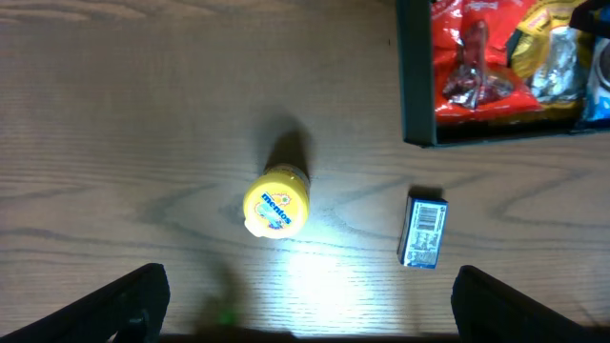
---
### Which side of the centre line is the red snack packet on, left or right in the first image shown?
right

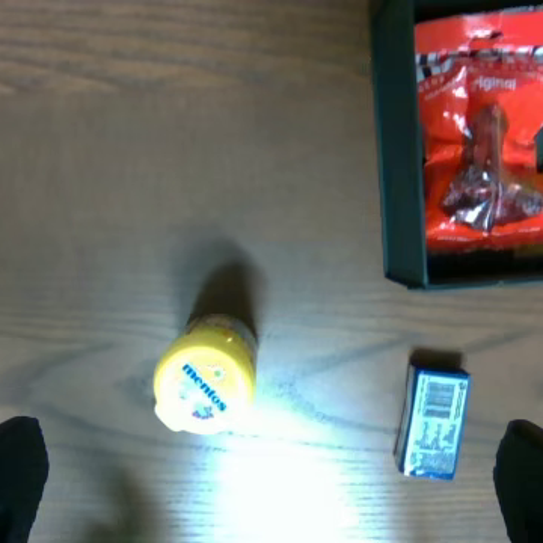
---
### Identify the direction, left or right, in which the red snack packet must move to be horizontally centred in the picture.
left

